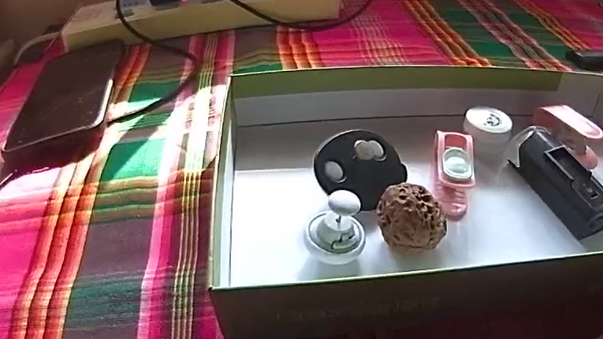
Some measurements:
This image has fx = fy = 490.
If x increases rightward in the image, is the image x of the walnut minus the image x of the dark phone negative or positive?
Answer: positive
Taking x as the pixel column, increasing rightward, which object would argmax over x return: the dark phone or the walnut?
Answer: the walnut
